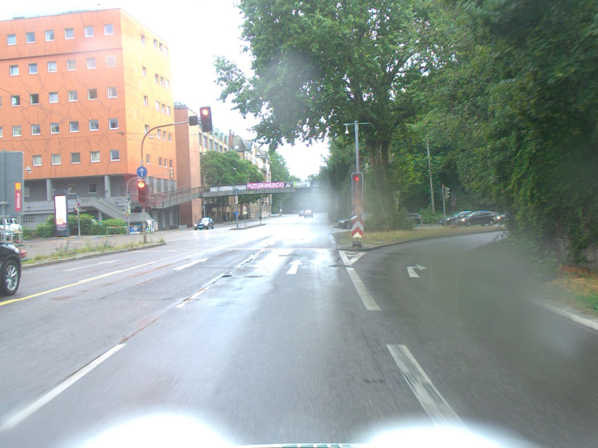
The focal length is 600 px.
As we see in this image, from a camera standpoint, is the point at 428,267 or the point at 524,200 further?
the point at 428,267

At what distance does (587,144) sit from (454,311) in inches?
333

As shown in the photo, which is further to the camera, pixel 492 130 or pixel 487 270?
pixel 492 130

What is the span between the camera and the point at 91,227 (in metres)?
68.3

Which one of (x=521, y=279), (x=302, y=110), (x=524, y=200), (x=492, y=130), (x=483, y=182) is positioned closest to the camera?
(x=521, y=279)

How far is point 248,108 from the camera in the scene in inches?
1532

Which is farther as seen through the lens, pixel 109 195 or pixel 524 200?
pixel 109 195

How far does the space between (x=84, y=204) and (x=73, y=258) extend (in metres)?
58.4

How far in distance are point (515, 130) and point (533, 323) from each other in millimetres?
9488

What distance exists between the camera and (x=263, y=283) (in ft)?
45.3

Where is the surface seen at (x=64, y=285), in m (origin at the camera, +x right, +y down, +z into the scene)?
(-5.33, 1.34, 13.71)

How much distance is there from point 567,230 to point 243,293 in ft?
30.6

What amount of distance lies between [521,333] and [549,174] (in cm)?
954

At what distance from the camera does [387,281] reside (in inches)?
574

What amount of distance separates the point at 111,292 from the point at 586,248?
12.0 meters

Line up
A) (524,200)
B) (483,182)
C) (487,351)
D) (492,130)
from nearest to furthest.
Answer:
1. (487,351)
2. (524,200)
3. (492,130)
4. (483,182)

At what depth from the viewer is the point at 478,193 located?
22.0 metres

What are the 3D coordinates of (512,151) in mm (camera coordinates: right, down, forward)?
(6026, -1948, 17050)

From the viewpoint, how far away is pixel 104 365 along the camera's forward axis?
6108 mm

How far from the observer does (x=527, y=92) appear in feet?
40.1

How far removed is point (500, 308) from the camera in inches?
402

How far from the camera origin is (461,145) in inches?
877

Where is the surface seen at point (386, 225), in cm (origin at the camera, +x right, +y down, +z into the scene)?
(645, 11, 4463)
